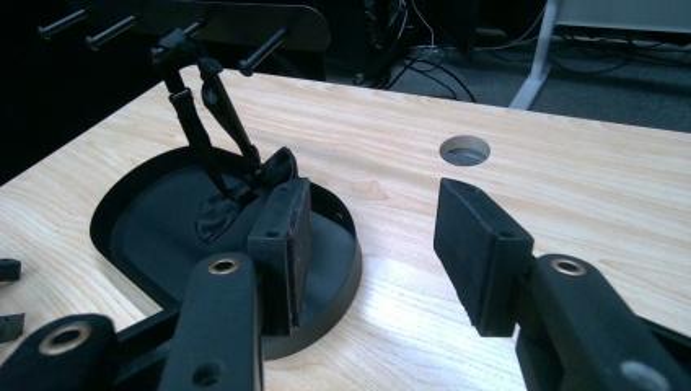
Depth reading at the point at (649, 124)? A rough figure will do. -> 1238 millimetres from the camera.
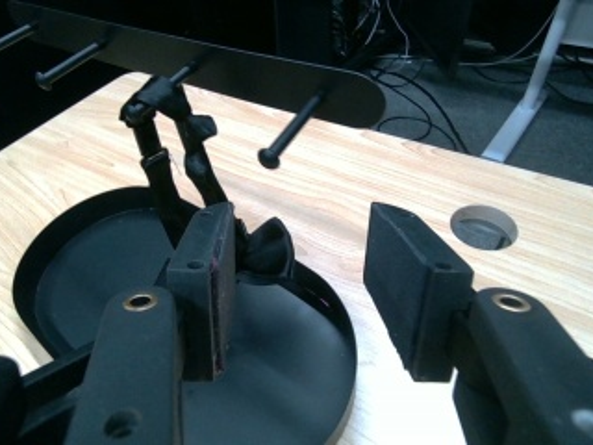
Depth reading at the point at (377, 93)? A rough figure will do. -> 147 millimetres from the camera.
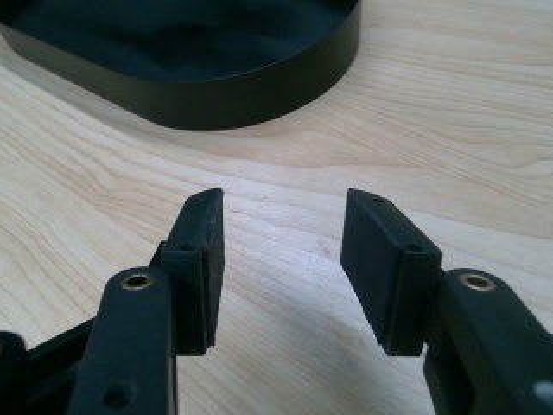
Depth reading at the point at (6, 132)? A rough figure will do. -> 211 millimetres from the camera.
